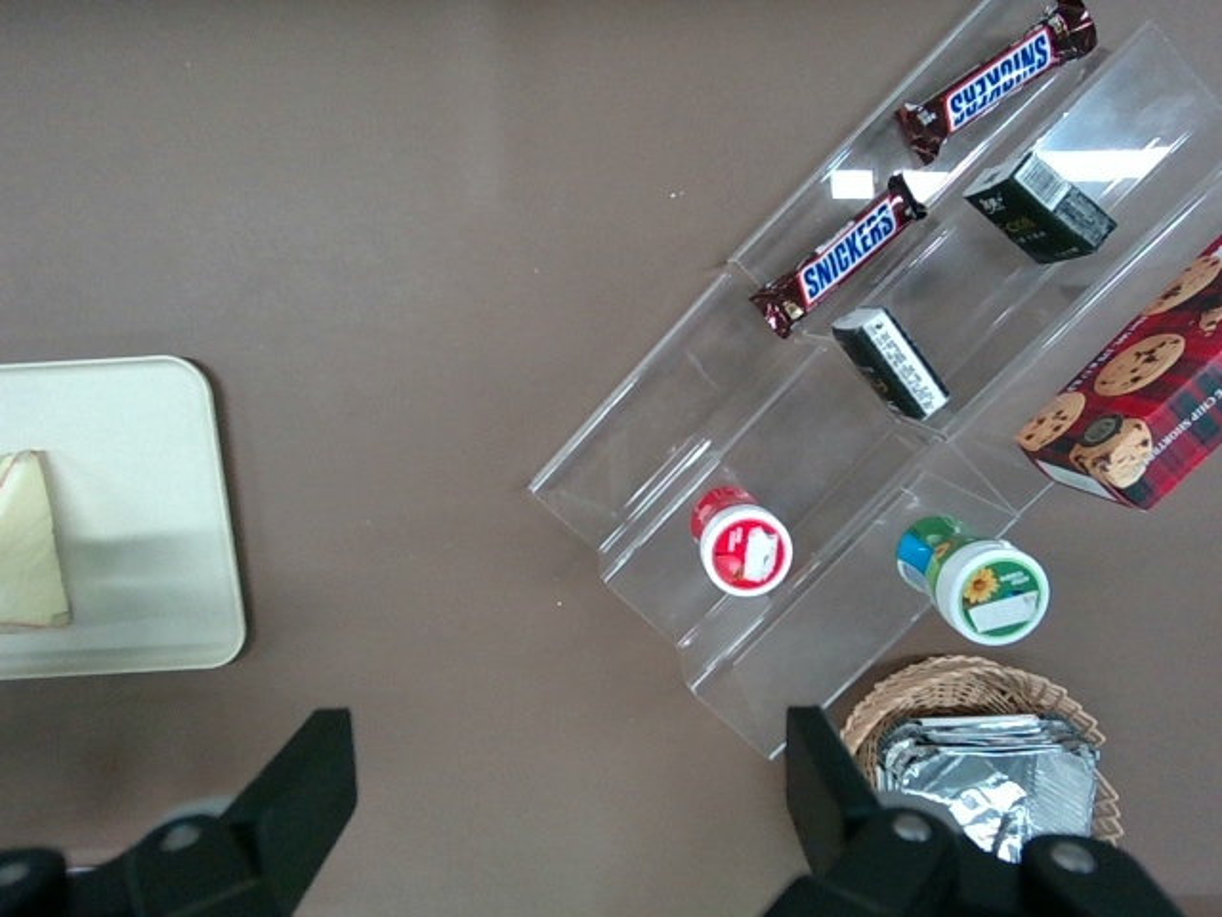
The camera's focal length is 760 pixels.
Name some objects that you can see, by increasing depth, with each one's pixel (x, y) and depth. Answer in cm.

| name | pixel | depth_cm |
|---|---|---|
| white green yogurt cup | [993, 593] | 38.4 |
| white red yogurt cup | [745, 549] | 40.1 |
| small black box | [1045, 214] | 43.8 |
| small black box | [869, 337] | 44.0 |
| chocolate candy bar | [789, 297] | 49.6 |
| clear plastic organizer | [720, 398] | 59.6 |
| wicker basket | [951, 684] | 61.0 |

